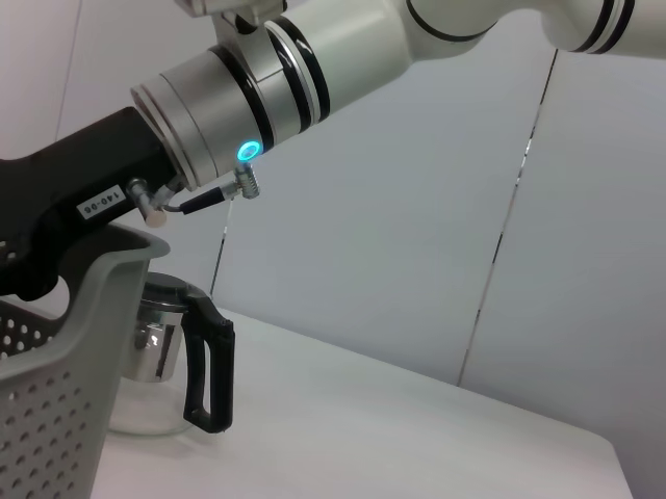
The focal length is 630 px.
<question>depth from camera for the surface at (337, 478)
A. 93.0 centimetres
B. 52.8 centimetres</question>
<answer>B</answer>
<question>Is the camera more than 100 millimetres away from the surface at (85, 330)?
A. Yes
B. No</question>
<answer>A</answer>
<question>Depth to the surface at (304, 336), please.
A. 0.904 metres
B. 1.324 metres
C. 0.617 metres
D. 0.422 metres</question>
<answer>A</answer>
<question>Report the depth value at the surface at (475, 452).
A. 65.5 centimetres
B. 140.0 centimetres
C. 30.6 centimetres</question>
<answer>A</answer>
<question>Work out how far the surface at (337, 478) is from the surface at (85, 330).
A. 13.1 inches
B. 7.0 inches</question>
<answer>A</answer>
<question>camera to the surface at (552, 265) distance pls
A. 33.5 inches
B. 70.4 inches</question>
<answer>A</answer>
